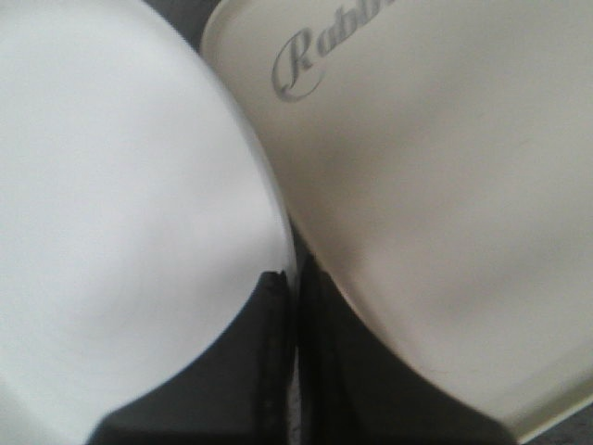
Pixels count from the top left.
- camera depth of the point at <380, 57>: 23.1 cm
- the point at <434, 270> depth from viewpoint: 21.9 cm
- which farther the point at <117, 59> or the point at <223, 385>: the point at <117, 59>
